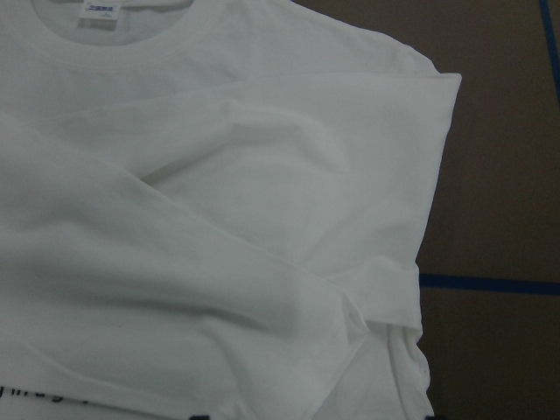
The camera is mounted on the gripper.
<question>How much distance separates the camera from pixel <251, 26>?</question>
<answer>approx. 0.355 m</answer>
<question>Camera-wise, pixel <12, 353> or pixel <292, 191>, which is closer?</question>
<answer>pixel <12, 353></answer>
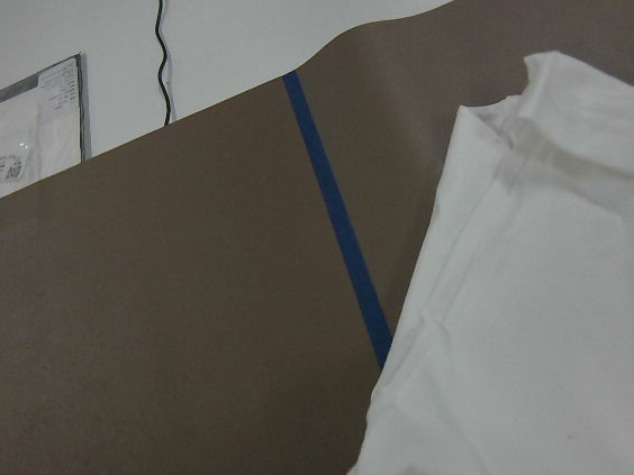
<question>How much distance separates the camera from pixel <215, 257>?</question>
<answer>approx. 0.297 m</answer>
